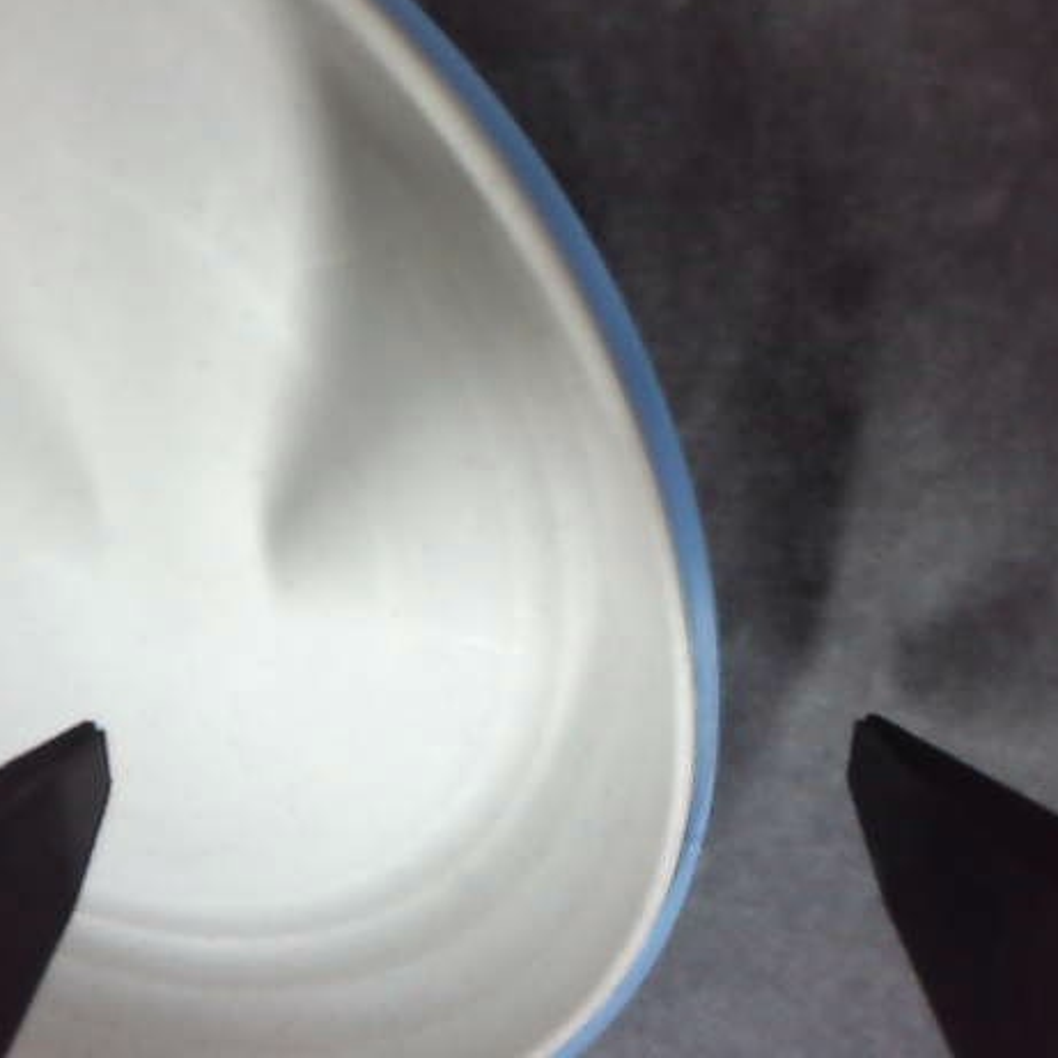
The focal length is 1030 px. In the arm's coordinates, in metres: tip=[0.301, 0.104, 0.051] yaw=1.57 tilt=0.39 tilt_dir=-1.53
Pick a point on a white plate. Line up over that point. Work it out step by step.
White plate: pixel (196, 402)
Spot straight below the gripper: (530, 687)
Offset right in the image ≈ -0.048 m
Offset up in the image ≈ 0.033 m
Image right, in the arm's axes = (cos(yaw), sin(yaw)) = (cos(1.57), sin(1.57)) = (0.001, 1.000)
Image up, in the arm's axes = (-sin(yaw), cos(yaw)) = (-1.000, 0.001)
Move = offset right × image right + offset up × image up = -0.048 × (0.001, 1.000) + 0.033 × (-1.000, 0.001) = (-0.033, -0.048) m
New position = tip + move = (0.301, 0.104) + (-0.033, -0.048) = (0.268, 0.056) m
Length of the move = √((-0.033)² + (-0.048)²) = 0.058 m
Lined up to begin with (within 0.02 m)? 0.058 ≥ 0.02, so no
